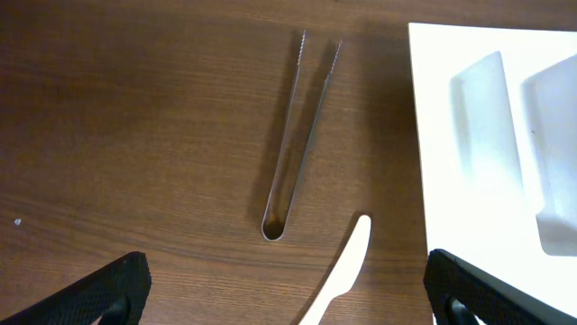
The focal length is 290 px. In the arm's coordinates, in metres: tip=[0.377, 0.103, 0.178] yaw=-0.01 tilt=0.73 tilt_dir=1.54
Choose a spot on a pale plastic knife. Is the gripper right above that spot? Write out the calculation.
Pale plastic knife: pixel (343, 274)
Going straight down, the gripper lands at: (282, 252)
Error right in the picture ~ 0.057 m
Error up in the picture ~ -0.019 m
Picture right, in the arm's axes = (cos(yaw), sin(yaw)) = (cos(-0.01), sin(-0.01)) = (1.000, -0.010)
Picture up, in the arm's axes = (-sin(yaw), cos(yaw)) = (0.010, 1.000)
Move = error right * picture right + error up * picture up = 0.057 * (1.000, -0.010) + (-0.019) * (0.010, 1.000) = (0.057, -0.020) m
New position = tip + move = (0.377, 0.103) + (0.057, -0.020) = (0.434, 0.083) m
Distance to move = sqrt(0.057**2 + (-0.020)**2) = 0.060 m
Lined up (within 0.02 m)? 0.060 >= 0.02, so no
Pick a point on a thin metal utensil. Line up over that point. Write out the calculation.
Thin metal utensil: pixel (273, 226)
Going straight down, the gripper lands at: (282, 252)
Error right in the picture ~ -0.010 m
Error up in the picture ~ 0.024 m
Picture right, in the arm's axes = (cos(yaw), sin(yaw)) = (cos(-0.01), sin(-0.01)) = (1.000, -0.010)
Picture up, in the arm's axes = (-sin(yaw), cos(yaw)) = (0.010, 1.000)
Move = error right * picture right + error up * picture up = -0.010 * (1.000, -0.010) + 0.024 * (0.010, 1.000) = (-0.010, 0.024) m
New position = tip + move = (0.377, 0.103) + (-0.010, 0.024) = (0.367, 0.127) m
Distance to move = sqrt((-0.010)**2 + 0.024**2) = 0.026 m
Lined up before the move (within 0.02 m)? 0.026 >= 0.02, so no
